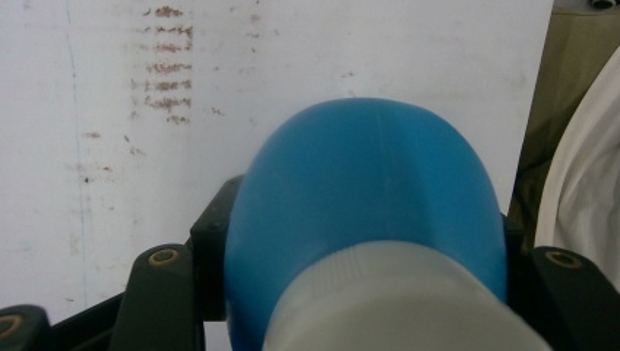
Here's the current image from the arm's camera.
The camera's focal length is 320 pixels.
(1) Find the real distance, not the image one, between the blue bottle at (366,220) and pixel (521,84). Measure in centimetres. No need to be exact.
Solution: 19 cm
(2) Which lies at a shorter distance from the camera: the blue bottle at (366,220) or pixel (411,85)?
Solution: The blue bottle at (366,220)
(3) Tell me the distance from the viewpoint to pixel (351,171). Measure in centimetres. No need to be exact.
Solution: 7 cm
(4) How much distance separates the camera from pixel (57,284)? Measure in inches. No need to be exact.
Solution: 9 in
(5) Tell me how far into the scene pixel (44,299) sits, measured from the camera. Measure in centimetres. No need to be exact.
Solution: 23 cm
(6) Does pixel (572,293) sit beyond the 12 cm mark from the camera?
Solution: No
